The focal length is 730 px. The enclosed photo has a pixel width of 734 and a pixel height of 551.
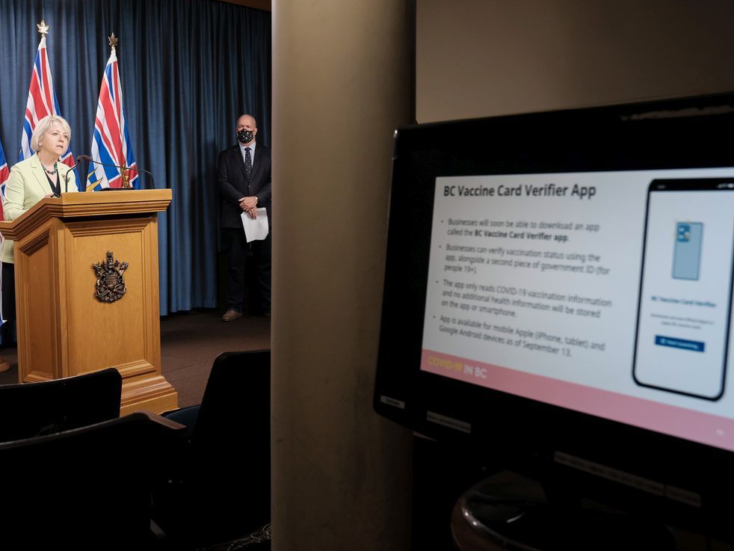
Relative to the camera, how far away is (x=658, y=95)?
1.47m

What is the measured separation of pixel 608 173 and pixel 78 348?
138 inches

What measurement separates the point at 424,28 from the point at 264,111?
6.19 m

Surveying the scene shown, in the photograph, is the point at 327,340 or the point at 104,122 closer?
the point at 327,340

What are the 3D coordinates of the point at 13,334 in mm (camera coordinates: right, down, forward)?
(-2872, 479, 5895)

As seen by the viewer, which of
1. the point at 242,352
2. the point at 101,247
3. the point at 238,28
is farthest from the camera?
the point at 238,28

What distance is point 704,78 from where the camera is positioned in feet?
4.53

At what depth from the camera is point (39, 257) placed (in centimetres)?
389

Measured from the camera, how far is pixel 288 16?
1.17 m

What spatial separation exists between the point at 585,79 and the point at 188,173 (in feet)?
19.7

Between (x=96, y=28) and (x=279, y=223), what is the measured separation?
19.8 feet

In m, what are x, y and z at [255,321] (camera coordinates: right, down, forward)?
(-1.08, 0.45, 7.03)

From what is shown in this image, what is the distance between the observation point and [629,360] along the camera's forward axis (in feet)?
2.43

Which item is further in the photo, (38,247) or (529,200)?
(38,247)

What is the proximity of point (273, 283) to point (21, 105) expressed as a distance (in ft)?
18.1

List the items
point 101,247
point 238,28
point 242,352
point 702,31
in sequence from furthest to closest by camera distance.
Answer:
point 238,28, point 101,247, point 242,352, point 702,31

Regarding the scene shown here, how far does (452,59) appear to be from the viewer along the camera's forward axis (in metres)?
1.89

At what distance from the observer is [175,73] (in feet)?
23.0

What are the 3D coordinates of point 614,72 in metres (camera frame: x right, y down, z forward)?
(0.53, -0.43, 1.55)

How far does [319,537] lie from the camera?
116cm

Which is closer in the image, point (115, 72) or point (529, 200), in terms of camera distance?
point (529, 200)

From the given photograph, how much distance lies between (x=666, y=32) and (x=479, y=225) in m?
0.85

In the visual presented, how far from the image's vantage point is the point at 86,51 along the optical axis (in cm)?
629
